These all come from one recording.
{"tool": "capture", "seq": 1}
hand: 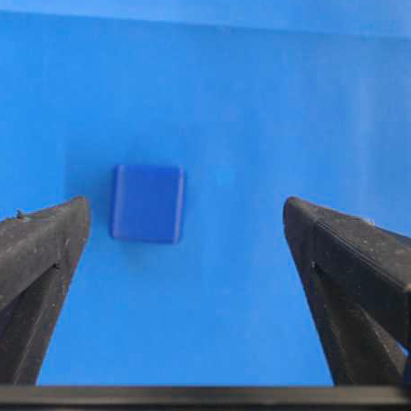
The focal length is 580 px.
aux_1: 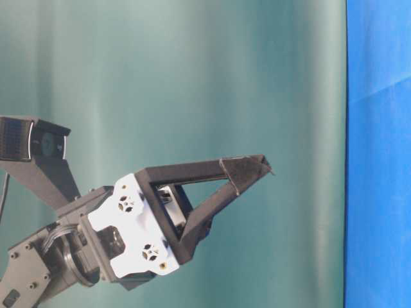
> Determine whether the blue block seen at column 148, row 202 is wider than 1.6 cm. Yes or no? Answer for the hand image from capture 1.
Yes.
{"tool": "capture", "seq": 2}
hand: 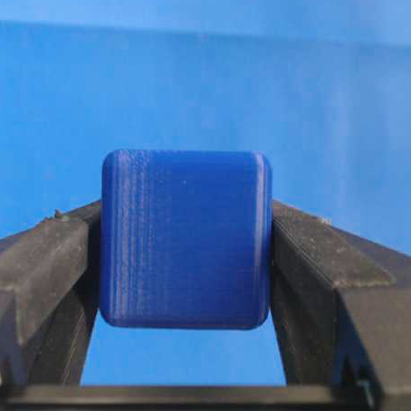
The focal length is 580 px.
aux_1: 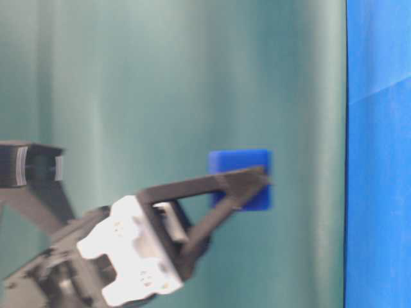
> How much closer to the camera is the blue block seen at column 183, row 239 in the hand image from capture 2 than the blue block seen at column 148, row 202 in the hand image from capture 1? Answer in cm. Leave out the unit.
17.2
